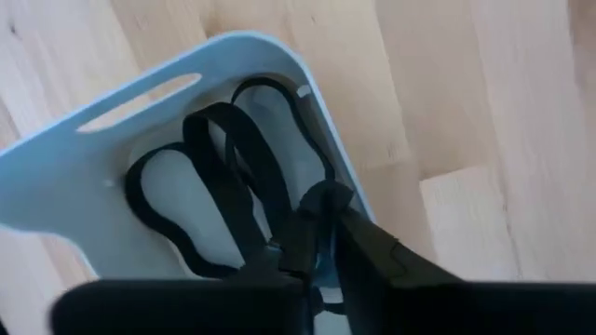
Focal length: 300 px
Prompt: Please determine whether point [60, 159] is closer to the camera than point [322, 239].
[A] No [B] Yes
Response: [A] No

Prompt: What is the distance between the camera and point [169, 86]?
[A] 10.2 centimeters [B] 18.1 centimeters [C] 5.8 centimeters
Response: [B] 18.1 centimeters

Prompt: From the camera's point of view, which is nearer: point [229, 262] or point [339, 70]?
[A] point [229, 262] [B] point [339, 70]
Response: [B] point [339, 70]

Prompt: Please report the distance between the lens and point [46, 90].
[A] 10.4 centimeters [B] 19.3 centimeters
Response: [B] 19.3 centimeters

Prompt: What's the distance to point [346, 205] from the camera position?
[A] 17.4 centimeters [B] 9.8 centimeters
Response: [B] 9.8 centimeters

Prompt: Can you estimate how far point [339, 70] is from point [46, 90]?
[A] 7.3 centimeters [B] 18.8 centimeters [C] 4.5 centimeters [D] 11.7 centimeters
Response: [B] 18.8 centimeters

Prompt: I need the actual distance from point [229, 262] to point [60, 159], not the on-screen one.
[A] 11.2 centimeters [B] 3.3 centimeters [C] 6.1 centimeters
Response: [A] 11.2 centimeters

